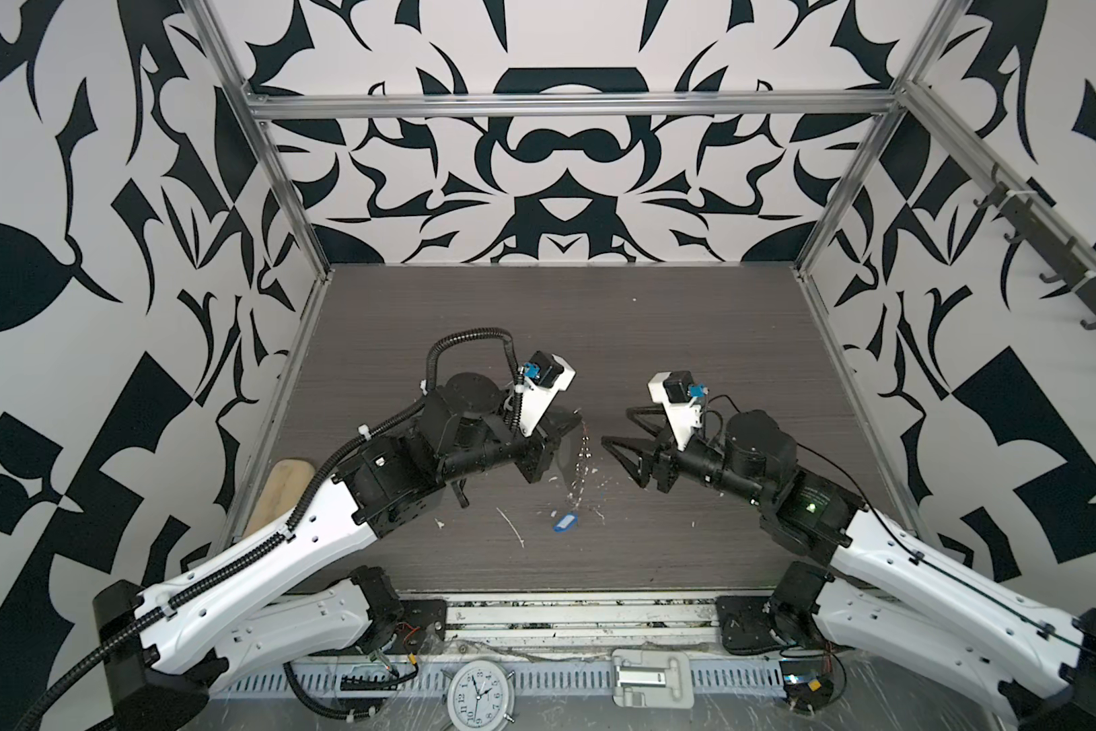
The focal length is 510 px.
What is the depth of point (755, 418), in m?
0.56
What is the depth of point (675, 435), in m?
0.62
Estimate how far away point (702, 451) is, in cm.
61.8
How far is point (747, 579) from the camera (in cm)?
80.3
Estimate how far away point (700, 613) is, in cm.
76.7
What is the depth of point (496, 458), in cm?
55.8
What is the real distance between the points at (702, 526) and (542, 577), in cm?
27.7
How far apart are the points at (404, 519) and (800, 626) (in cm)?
52.9
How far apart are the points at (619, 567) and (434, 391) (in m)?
0.51
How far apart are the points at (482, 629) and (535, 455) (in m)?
0.37
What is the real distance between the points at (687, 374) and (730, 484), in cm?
13.7
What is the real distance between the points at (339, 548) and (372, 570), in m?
0.25
